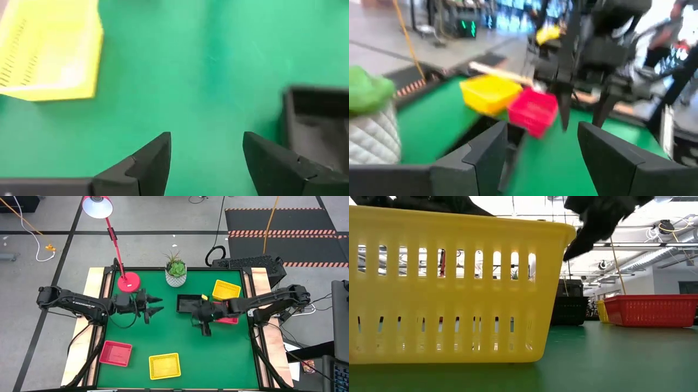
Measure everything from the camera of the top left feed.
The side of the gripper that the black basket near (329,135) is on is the right.
